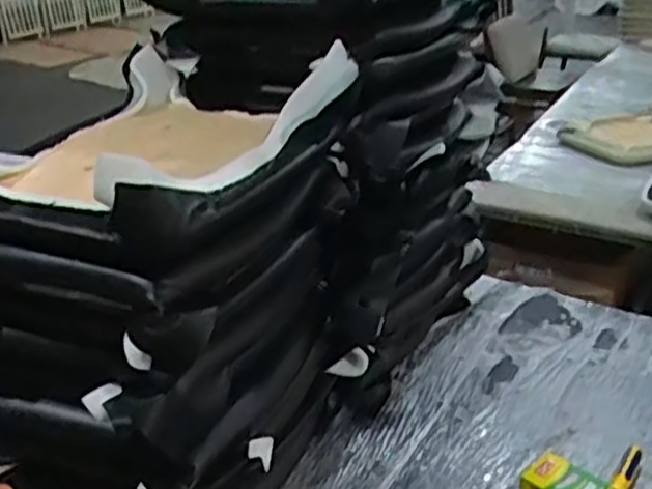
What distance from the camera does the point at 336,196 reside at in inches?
47.73

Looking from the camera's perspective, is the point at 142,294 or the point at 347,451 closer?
the point at 142,294

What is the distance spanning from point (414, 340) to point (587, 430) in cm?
35.9

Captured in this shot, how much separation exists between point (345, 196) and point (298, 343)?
263mm

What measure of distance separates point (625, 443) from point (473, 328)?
395 millimetres

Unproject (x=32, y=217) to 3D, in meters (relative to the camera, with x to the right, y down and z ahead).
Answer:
(-0.381, -0.036, 0.978)

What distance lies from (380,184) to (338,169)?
0.243ft

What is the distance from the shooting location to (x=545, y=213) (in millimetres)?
2382

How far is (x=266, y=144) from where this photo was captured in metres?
1.04

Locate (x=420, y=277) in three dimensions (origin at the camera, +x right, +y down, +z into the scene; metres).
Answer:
(0.183, 0.064, 1.499)

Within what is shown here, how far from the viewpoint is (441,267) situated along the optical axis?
159.8cm

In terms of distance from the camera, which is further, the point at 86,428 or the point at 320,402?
the point at 320,402

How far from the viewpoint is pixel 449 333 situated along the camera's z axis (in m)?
1.61

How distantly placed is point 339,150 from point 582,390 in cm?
65.2

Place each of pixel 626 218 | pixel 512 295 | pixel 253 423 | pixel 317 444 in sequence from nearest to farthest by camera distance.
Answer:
1. pixel 253 423
2. pixel 317 444
3. pixel 512 295
4. pixel 626 218

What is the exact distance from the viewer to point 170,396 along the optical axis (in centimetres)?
95.7

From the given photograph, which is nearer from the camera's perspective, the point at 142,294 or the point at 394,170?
the point at 142,294

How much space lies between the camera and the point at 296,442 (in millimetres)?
1274

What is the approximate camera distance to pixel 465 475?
4.149ft

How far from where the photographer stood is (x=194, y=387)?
98.6 centimetres

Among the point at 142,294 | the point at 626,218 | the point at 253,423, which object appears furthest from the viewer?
the point at 626,218

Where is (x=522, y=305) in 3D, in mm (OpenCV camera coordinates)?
(428, 132, 1687)

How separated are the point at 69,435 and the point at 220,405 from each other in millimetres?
221
